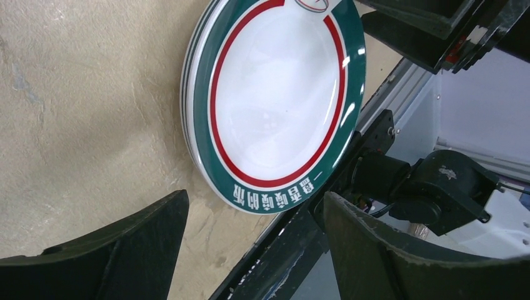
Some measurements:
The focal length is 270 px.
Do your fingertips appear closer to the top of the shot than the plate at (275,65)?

No.

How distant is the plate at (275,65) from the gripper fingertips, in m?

My estimate: 0.123 metres.

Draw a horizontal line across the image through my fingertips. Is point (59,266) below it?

Yes.

